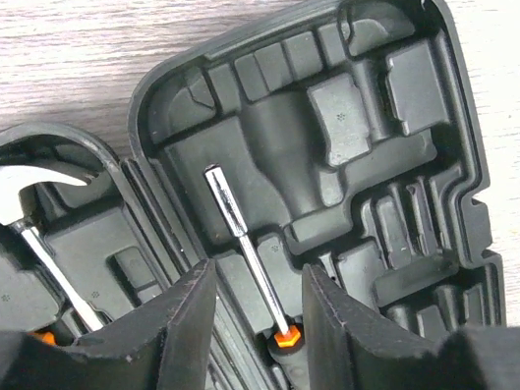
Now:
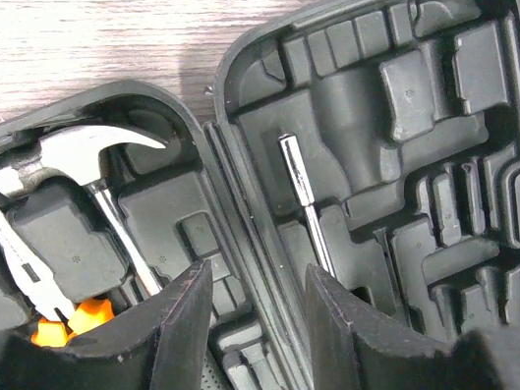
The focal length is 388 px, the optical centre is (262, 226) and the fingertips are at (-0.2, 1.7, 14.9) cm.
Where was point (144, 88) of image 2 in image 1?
[56, 128]
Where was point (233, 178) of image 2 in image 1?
[158, 212]
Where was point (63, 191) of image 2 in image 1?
out of view
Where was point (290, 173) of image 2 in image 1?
[219, 204]
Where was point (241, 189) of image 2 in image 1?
[168, 222]
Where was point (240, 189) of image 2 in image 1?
[167, 222]
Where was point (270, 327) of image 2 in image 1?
[213, 358]
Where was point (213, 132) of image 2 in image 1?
[132, 168]
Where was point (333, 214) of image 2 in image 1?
[272, 242]
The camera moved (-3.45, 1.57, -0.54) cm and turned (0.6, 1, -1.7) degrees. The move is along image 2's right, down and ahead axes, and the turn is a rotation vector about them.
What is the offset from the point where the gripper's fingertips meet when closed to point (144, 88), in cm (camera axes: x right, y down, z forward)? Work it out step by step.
In image 1: (56, 128)
Lens distortion: small
With the camera's turn undone = (56, 128) rotated by (-0.6, -1, 1.7) degrees = (51, 125)
Shift in x = 51 - 144 = -93 px
Pixels from centre = 51 - 262 = -211 px
Depth = (focal length * move right - pixels from centre * move ahead) / shift = (388 * (-3.45) - (-211) * (-0.54)) / (-93) = (-1338.6 - 113.94) / (-93) = -1452.54 / (-93) = 15.6 cm
Right of the camera = (x - centre x) * depth / focal length = (144 - 262) * 15.6 / 388 = -4.7 cm
Down from the camera = (y - centre y) * depth / focal length = (88 - 226) * 15.6 / 388 = -5.5 cm
From the fingertips = (right, down, depth) - fingertips = (-4.7, -5.5, 15.6) - (-0.2, 1.7, 14.9) = (-4.5, -7.2, 0.7) cm
Between the fingers? no
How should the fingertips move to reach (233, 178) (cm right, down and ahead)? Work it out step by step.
In image 1: (158, 212)
Lens distortion: small
With the camera's turn undone = (158, 212) rotated by (-0.6, -1, 1.7) degrees = (151, 213)
Shift in x = 151 - 233 = -82 px
Pixels from centre = 151 - 262 = -111 px
Depth = (focal length * move right - pixels from centre * move ahead) / shift = (388 * (-3.45) - (-111) * (-0.54)) / (-82) = (-1338.6 - 59.94) / (-82) = -1398.54 / (-82) = 17.1 cm
Right of the camera = (x - centre x) * depth / focal length = (233 - 262) * 17.1 / 388 = -1.3 cm
Down from the camera = (y - centre y) * depth / focal length = (178 - 226) * 17.1 / 388 = -2.1 cm
From the fingertips = (right, down, depth) - fingertips = (-1.3, -2.1, 17.1) - (-0.2, 1.7, 14.9) = (-1.1, -3.8, 2.2) cm
Between the fingers? no
